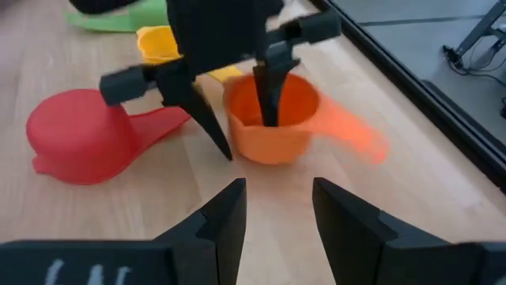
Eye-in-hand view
Looking at the fingertips, which is closer: the orange cup at (311,115) or the red cup at (88,139)?

The orange cup

